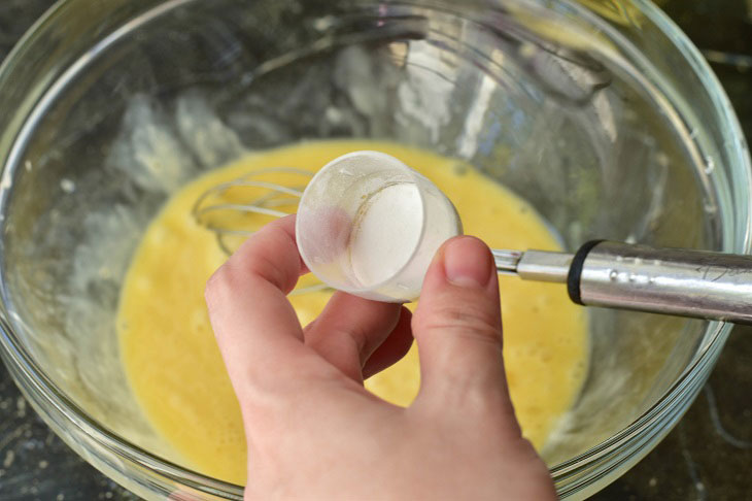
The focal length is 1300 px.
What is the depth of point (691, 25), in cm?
66.4
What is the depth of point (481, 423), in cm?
37.0
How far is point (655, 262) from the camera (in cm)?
42.8
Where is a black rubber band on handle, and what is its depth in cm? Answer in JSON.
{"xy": [578, 270], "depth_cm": 44.4}
